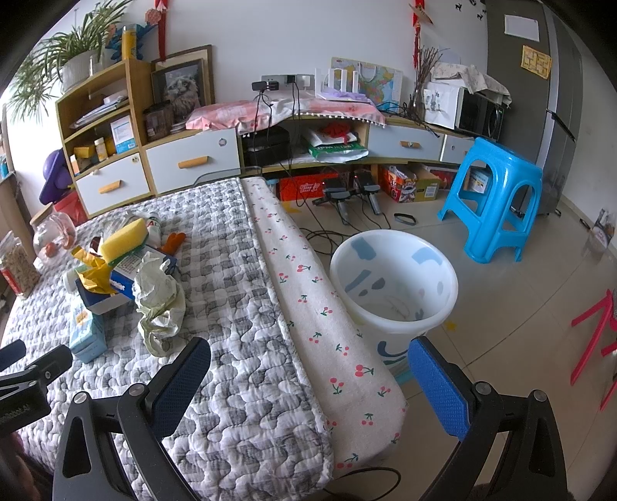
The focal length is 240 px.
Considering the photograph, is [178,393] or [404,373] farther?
[404,373]

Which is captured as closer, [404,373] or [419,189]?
[404,373]

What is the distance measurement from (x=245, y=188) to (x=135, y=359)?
414 millimetres

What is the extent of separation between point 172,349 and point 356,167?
1164mm

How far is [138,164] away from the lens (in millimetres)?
679

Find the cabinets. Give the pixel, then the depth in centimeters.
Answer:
(193, 162), 74.8 centimeters

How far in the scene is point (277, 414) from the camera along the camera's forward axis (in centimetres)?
17.2

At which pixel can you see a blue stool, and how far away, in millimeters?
(494, 197), 663 millimeters

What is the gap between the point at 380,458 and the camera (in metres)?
0.158

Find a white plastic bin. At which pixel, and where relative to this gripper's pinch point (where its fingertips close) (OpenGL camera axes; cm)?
[393, 278], offset (15.9, 2.3, -30.6)

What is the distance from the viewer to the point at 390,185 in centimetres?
110.1

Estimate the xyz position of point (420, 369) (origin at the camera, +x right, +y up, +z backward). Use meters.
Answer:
(0.049, -0.044, -0.091)

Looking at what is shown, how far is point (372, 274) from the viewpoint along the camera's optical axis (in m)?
0.439

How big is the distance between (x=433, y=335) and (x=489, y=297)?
0.318 metres

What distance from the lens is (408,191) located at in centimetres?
106.8

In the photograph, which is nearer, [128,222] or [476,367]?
[128,222]

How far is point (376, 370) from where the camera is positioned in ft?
0.670

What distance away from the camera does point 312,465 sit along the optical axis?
140mm

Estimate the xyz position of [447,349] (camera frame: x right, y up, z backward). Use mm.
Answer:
(372, -213, -543)

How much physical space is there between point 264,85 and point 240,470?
48.33 inches
